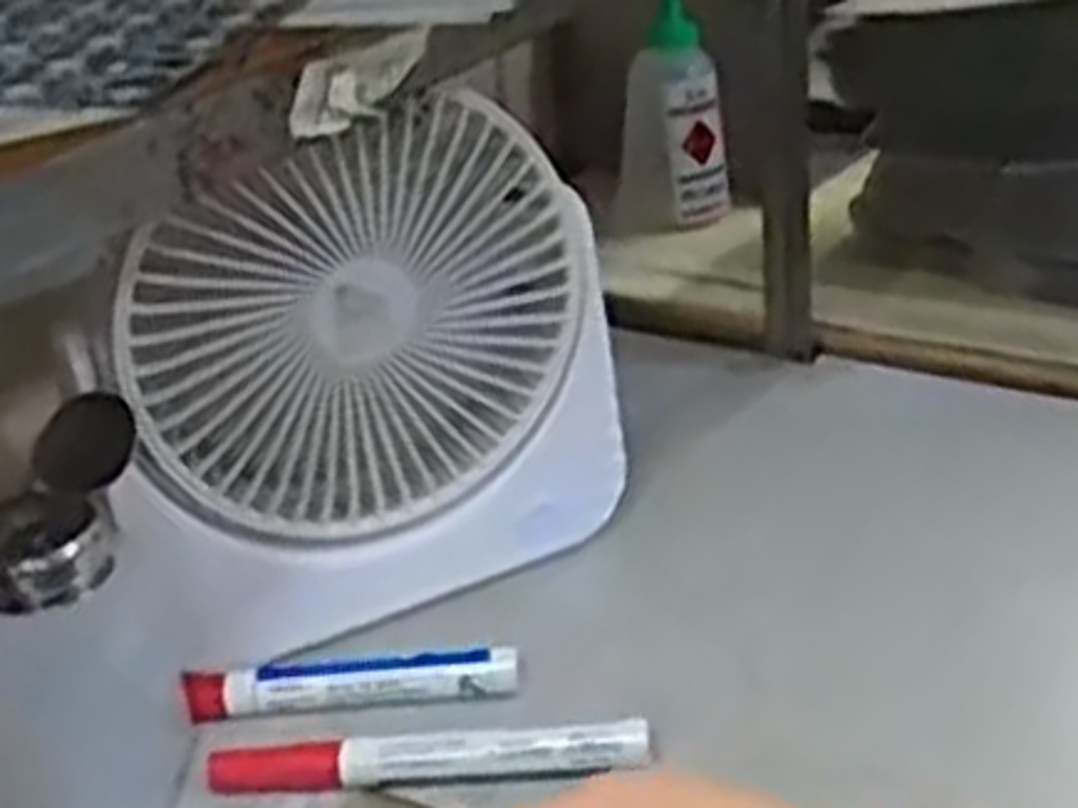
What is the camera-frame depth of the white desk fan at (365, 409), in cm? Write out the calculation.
Opposite edges: (136, 454), (602, 284)
Actual size across the line of sight ≈ 17.2 cm
Apparent size = √((602 − 136)² + (454 − 284)²) = 496 px
Focal length ≈ 1680 px
Depth = focal length × actual size ÷ apparent size = 1680 × 17.2 ÷ 496 = 58.3 cm
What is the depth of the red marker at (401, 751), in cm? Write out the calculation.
Opposite edges: (206, 774), (654, 743)
Actual size across the line of sight ≈ 14.3 cm
Apparent size = √((654 − 206)² + (774 − 743)²) = 449 px
Depth = focal length × actual size ÷ apparent size = 1680 × 14.3 ÷ 449 = 53.5 cm
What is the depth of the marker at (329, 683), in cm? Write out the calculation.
Opposite edges: (185, 698), (520, 669)
Actual size across the line of sight ≈ 11.4 cm
Apparent size = √((520 − 185)² + (698 − 669)²) = 336 px
Depth = focal length × actual size ÷ apparent size = 1680 × 11.4 ÷ 336 = 57.0 cm
